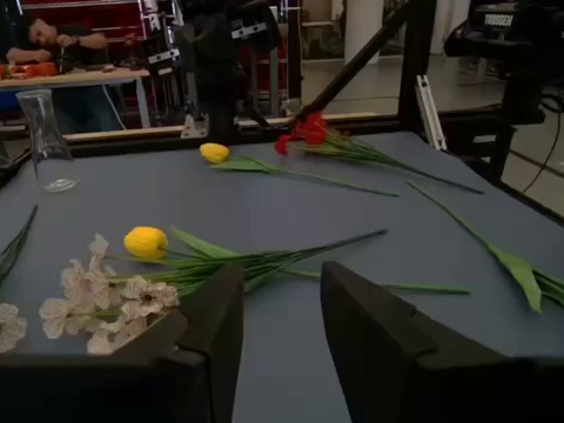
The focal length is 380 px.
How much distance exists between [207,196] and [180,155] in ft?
0.644

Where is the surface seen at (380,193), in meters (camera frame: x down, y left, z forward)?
(-0.024, -0.130, 0.521)

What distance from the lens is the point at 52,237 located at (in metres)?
0.436

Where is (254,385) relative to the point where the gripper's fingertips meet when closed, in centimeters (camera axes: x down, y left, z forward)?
(9.8, 2.0, 14.5)

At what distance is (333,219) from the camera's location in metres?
0.463

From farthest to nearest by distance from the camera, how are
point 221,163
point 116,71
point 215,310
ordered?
point 116,71
point 221,163
point 215,310

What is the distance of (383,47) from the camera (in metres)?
0.719

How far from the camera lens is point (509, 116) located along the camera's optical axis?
31.53 inches

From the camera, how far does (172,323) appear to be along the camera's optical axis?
67mm

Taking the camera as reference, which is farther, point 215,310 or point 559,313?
point 559,313

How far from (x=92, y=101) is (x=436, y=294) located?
3.143 metres

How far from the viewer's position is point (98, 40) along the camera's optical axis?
2753mm

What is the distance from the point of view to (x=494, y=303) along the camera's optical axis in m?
0.326

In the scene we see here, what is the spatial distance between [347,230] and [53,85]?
2.840 m

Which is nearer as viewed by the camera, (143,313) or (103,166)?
(143,313)

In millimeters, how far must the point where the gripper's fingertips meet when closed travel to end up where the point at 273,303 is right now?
228

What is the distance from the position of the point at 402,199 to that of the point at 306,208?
0.126 meters

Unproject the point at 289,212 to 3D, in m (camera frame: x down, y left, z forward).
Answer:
(0.001, -0.009, 0.481)

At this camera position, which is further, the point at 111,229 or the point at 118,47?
the point at 118,47

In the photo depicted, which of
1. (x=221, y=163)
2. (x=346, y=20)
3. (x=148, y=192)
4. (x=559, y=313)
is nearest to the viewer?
(x=559, y=313)

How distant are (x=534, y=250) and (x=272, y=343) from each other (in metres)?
0.284

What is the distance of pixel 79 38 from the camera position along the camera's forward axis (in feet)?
8.866

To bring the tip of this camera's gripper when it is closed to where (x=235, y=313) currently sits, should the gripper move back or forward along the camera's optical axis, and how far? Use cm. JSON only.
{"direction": "back", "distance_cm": 3.0}

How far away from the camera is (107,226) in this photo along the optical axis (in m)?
0.460

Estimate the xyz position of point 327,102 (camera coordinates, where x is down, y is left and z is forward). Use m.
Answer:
(-0.207, -0.084, 0.734)

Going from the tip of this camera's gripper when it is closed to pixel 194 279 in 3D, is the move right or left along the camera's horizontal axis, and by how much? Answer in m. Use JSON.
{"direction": "left", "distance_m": 0.079}

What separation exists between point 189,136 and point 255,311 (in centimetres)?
49.7
